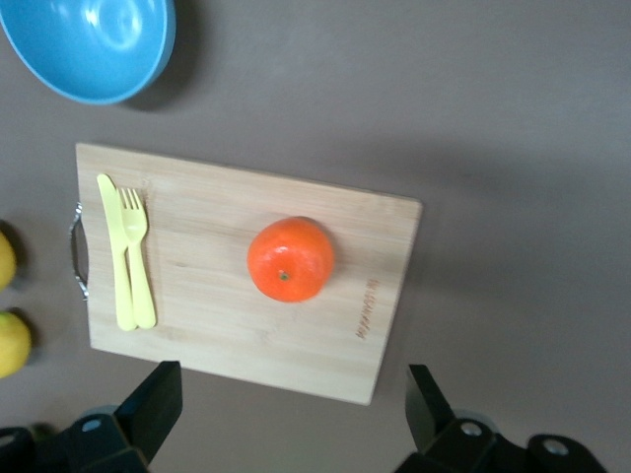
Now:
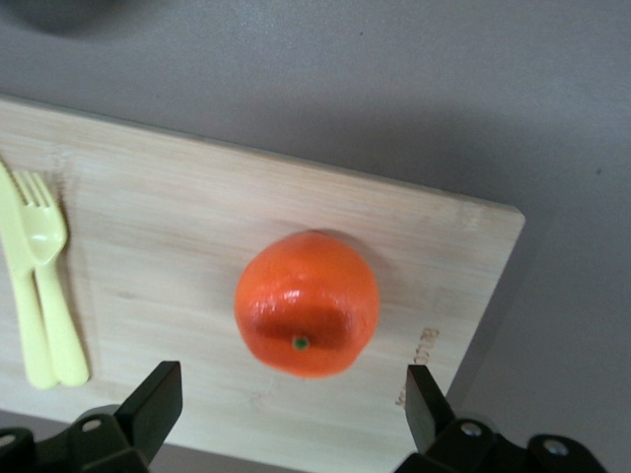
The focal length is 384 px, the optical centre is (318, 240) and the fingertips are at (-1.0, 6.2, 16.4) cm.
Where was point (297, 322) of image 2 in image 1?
[281, 265]
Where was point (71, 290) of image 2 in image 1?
[148, 262]
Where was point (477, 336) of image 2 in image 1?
[406, 285]
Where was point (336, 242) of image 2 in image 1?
[306, 222]
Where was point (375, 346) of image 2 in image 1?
[339, 293]
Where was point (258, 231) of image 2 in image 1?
[261, 219]
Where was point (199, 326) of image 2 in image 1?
[226, 284]
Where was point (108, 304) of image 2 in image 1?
[170, 271]
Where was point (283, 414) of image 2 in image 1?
[283, 346]
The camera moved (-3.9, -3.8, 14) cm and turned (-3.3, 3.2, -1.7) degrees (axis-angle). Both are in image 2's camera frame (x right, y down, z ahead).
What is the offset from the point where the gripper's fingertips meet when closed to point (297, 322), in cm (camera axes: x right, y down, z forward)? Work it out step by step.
Same point in image 1: (281, 265)
Lens distortion: small
With the camera's turn undone = (281, 265) rotated by (3.3, -3.2, 1.7) degrees = (259, 242)
Disparity in y = 242 - 322 = -80 px
Pixels from centre = 242 - 240 = 2 px
Depth = (focal length * move down - pixels from centre * move ahead) / disparity = (384 * (-3.8) - 2 * 14) / (-80) = (-1459.2 - 28) / (-80) = -1487.2 / (-80) = 18.6 cm
Right of the camera = (x - centre x) * depth / focal length = (297 - 318) * 18.6 / 384 = -1.0 cm
Down from the camera = (y - centre y) * depth / focal length = (322 - 240) * 18.6 / 384 = 4.0 cm
From the fingertips = (right, down, depth) - fingertips = (-1.0, 4.0, 18.6) - (-1.0, 6.2, 16.4) = (0.0, -2.2, 2.2) cm
Would closing now pinch that exact spot? no
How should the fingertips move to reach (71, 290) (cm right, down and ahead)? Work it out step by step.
Same point in image 1: (148, 262)
Lens distortion: small
With the camera's turn undone = (148, 262) rotated by (3.3, -3.2, 1.7) degrees = (122, 235)
Disparity in y = 235 - 290 = -55 px
Pixels from centre = 235 - 240 = -5 px
Depth = (focal length * move down - pixels from centre * move ahead) / disparity = (384 * (-3.8) - (-5) * 14) / (-55) = (-1459.2 - (-70)) / (-55) = -1389.2 / (-55) = 25.3 cm
Right of the camera ~ -16.5 cm
Down from the camera ~ 3.3 cm
From the fingertips = (right, down, depth) - fingertips = (-16.5, 3.3, 25.3) - (-1.0, 6.2, 16.4) = (-15.5, -2.9, 8.9) cm
Would closing now pinch that exact spot? no
